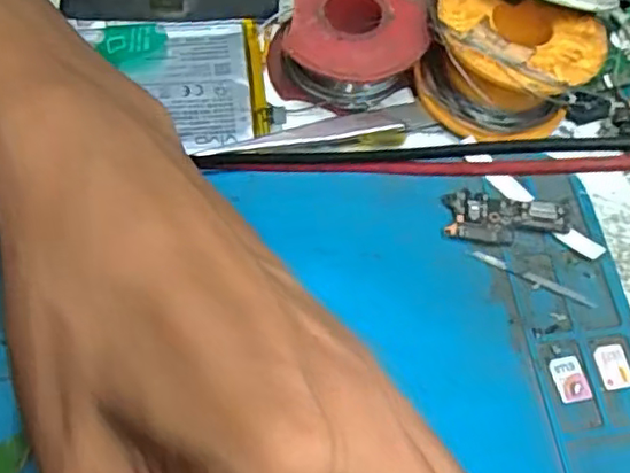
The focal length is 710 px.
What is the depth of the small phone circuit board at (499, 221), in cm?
22.0
